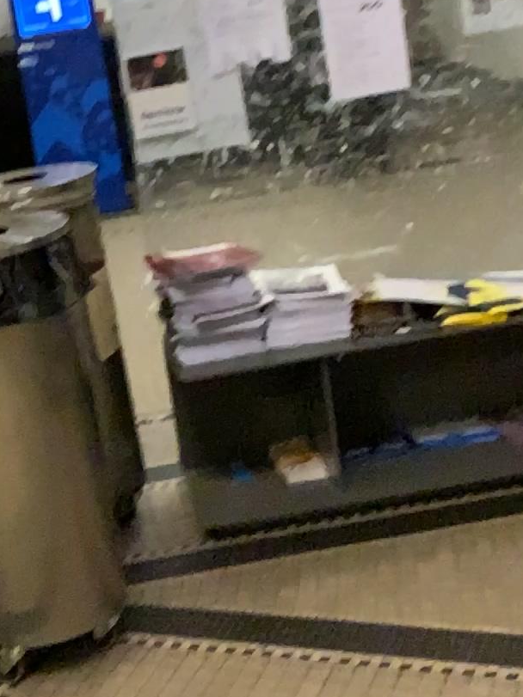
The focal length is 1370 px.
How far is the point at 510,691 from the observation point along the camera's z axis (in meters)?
2.61

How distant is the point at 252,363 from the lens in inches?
136

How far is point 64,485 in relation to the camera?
2.76 metres

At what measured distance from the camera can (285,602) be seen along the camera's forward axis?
3.04m

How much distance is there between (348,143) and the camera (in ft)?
11.7

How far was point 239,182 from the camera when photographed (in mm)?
3570

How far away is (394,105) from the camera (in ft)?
11.7

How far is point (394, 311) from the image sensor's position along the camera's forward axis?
3624mm

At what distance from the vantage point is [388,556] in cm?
320
